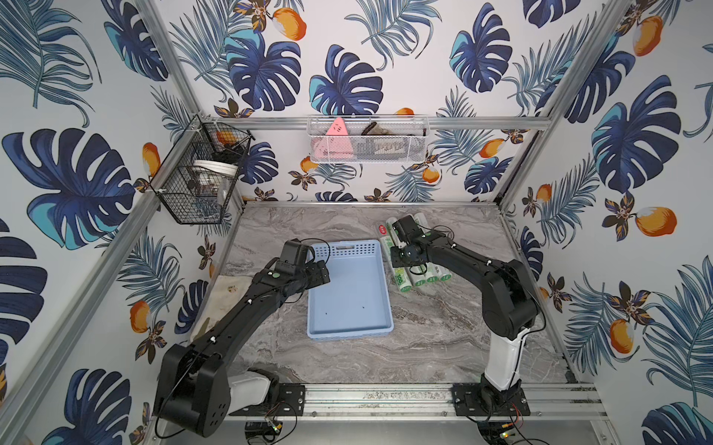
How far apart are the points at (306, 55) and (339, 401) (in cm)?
99.7
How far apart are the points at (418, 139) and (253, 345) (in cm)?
85.7
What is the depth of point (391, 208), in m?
1.231
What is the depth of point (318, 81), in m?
0.875
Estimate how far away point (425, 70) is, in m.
0.848
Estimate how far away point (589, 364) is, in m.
0.806
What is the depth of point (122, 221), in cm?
64.6
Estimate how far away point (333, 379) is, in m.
0.797
